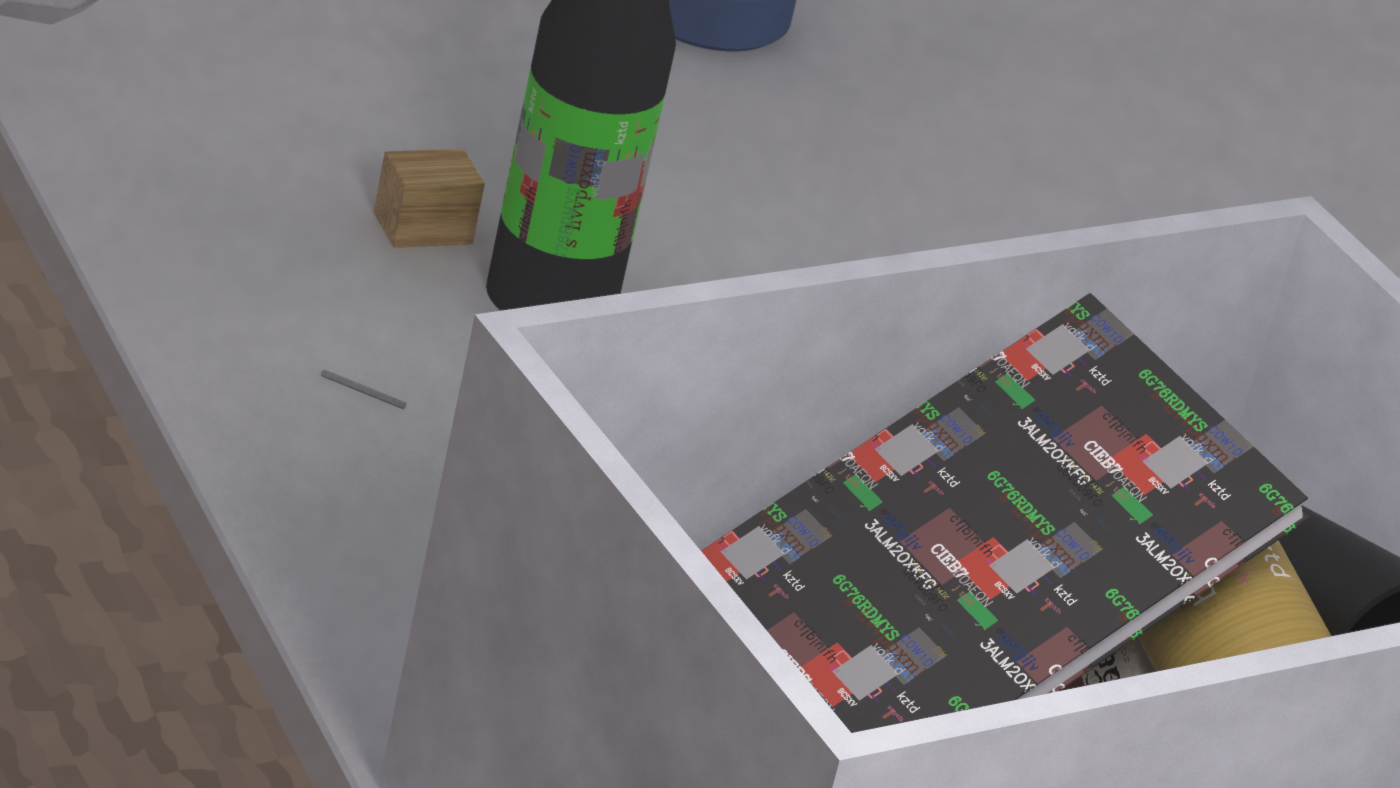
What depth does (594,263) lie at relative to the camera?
82.23 inches

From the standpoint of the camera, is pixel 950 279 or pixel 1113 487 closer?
pixel 1113 487

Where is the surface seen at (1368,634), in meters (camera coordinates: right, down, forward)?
(0.232, 0.083, 1.641)

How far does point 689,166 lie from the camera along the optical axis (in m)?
2.247

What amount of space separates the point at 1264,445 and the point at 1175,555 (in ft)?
0.914

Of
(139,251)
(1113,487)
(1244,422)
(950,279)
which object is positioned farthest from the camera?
(139,251)

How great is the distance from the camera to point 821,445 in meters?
1.813

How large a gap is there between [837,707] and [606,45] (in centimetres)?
47.9

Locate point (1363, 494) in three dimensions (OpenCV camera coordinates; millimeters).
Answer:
(262, 40, 1867)

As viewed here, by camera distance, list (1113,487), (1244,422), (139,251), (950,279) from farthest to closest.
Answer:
(139,251) > (1244,422) > (950,279) > (1113,487)

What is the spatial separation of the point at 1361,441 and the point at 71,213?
0.601m

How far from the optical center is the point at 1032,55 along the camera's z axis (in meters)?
2.405

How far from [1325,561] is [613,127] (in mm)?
435

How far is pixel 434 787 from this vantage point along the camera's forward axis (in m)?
1.776

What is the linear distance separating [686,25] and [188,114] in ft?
0.899

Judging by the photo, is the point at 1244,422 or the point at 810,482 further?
the point at 1244,422

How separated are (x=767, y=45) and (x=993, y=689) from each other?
2.577 ft

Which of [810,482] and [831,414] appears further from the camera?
[831,414]

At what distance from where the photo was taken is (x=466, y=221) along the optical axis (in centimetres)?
214.3

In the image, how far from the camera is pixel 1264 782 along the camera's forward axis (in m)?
1.646

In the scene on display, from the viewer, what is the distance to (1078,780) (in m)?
1.592

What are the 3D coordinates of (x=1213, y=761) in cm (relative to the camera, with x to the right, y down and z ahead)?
(17.6, 12.6, 162.4)

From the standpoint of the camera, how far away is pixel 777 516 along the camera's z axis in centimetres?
168.8
